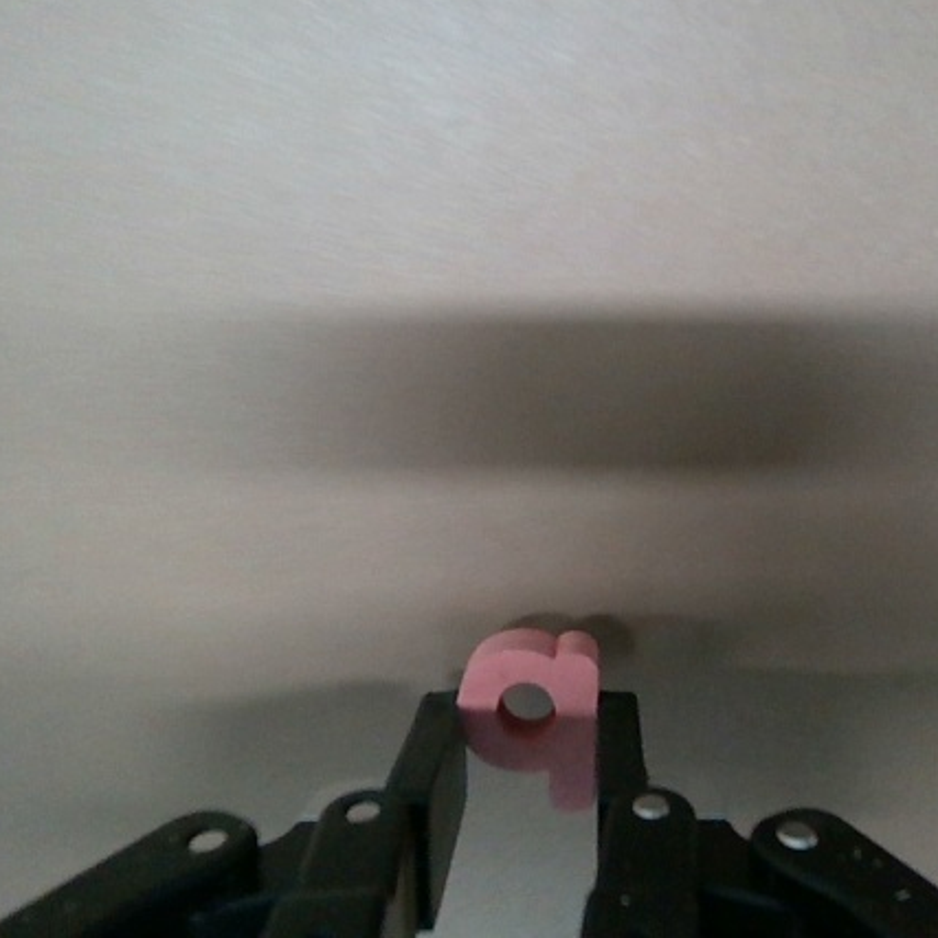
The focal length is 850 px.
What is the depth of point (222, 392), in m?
0.152
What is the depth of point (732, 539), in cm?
16.3
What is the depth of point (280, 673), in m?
0.165
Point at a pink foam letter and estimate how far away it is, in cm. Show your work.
Location: (512, 657)
Opposite edges: (461, 715), (595, 721)
Apparent size = √((595 − 461)² + (721 − 715)²) = 134 px
Actual size ≈ 2.3 cm
Distance from the camera = focal length × actual size / apparent size = 850 × 2.3 / 134 = 14.6 cm
